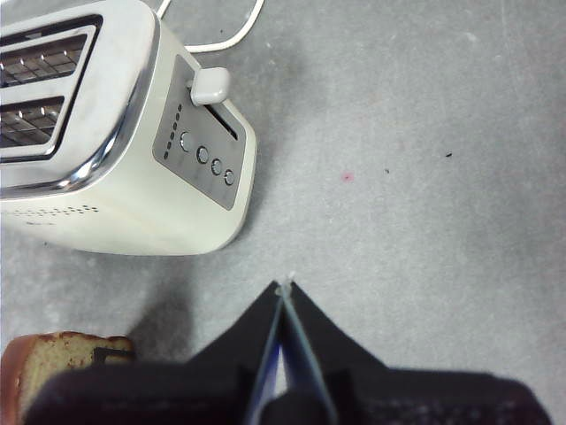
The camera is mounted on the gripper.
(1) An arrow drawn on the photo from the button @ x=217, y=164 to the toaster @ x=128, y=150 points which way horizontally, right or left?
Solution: left
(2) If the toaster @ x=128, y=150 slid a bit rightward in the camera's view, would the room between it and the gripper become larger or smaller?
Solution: smaller
